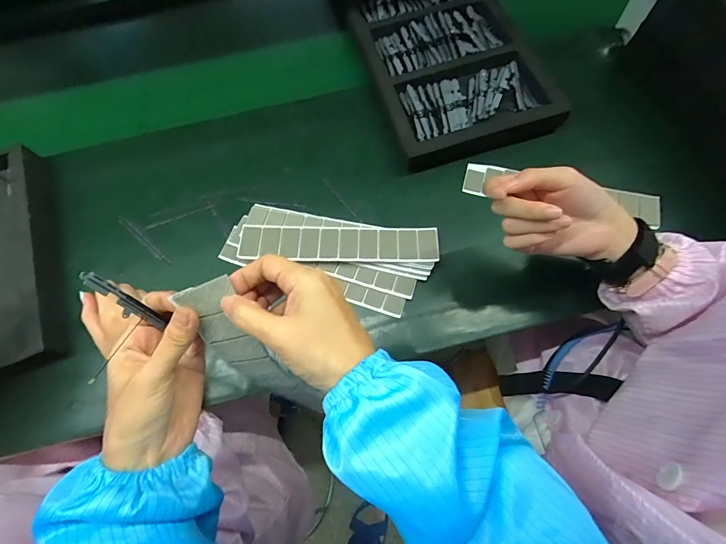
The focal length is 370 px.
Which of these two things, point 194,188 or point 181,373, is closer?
point 181,373

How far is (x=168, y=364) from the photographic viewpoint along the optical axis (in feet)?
0.834

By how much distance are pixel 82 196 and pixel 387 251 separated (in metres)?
0.432

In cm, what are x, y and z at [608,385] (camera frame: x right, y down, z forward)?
(29.0, 13.4, 43.7)

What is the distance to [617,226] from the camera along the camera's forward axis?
32.4 cm

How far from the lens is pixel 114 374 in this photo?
0.255m

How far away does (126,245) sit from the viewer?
479 millimetres

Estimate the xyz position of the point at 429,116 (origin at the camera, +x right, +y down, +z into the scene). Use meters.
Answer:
(0.088, -0.208, 0.493)

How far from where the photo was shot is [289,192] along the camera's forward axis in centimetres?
49.6

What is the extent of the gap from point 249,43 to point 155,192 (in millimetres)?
425

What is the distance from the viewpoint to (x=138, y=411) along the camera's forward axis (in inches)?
9.54

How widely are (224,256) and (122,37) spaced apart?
62.4 cm

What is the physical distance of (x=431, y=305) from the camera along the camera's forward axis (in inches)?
17.04

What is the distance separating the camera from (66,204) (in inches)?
20.05

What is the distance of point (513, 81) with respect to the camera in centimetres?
49.6

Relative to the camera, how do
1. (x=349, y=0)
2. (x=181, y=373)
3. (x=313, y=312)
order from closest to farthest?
(x=313, y=312)
(x=181, y=373)
(x=349, y=0)

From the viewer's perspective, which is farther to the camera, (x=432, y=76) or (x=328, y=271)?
(x=432, y=76)

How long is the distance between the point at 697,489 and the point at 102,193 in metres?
0.679

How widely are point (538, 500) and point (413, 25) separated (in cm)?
58.8

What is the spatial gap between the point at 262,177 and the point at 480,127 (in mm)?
293

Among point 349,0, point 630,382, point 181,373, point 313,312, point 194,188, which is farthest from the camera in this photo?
point 349,0

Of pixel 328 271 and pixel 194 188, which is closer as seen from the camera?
pixel 328 271

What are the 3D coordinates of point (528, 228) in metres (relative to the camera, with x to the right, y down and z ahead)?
(0.140, -0.037, 0.313)
